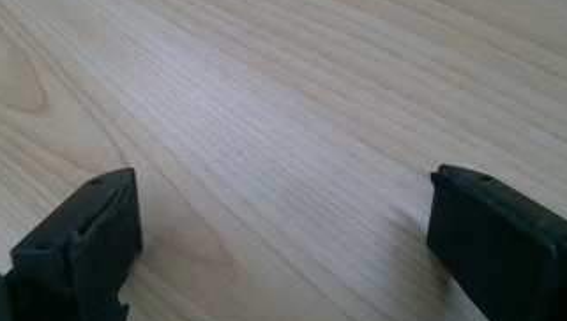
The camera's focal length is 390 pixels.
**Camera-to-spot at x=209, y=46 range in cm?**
14.2 cm.

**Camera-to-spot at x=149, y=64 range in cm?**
13.7 cm.

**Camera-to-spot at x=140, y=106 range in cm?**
12.9 cm.

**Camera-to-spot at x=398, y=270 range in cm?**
11.1 cm.

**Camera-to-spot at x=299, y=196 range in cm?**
11.8 cm.

